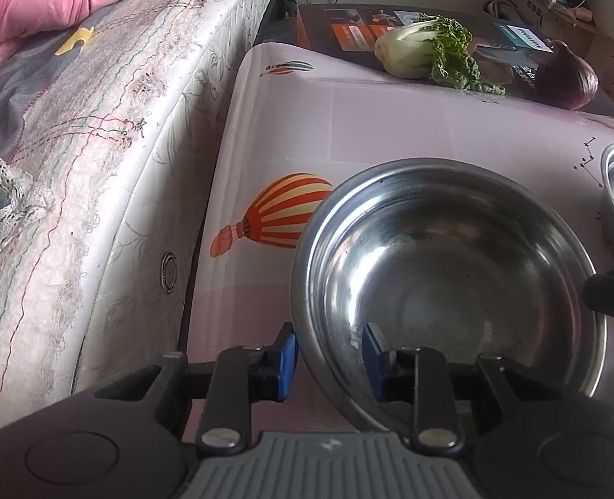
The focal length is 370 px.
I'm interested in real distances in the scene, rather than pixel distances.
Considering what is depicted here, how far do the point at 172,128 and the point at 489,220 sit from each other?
0.31 m

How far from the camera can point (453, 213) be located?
18.8 centimetres

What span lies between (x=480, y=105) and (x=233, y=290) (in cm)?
28.2

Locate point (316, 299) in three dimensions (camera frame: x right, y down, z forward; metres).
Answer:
(0.004, 0.021, 0.150)

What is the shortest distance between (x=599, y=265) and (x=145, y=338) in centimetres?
37.8

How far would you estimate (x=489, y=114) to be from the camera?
0.30 m

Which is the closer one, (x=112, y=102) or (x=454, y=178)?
(x=454, y=178)

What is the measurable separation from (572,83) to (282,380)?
508 millimetres

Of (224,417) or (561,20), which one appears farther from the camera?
(561,20)

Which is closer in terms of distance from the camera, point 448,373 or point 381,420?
point 448,373

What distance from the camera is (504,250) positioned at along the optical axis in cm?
18.1

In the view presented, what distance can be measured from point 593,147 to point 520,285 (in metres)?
0.24

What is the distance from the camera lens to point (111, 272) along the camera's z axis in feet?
0.81

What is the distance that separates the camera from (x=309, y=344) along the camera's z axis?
0.13 metres

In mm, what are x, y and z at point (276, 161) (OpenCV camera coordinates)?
(-23, -66, 267)

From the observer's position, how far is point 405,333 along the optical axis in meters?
0.17

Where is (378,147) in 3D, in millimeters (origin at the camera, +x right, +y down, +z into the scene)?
(55, -78, 271)

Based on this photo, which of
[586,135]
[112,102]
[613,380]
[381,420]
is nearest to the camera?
[381,420]

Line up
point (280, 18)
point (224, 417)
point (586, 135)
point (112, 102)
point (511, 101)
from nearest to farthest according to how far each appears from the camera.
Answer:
point (224, 417) → point (112, 102) → point (586, 135) → point (511, 101) → point (280, 18)

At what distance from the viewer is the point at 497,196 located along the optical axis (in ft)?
0.59

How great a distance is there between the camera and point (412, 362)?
0.10 m

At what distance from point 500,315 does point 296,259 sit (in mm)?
111

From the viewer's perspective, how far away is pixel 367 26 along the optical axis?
50.3cm
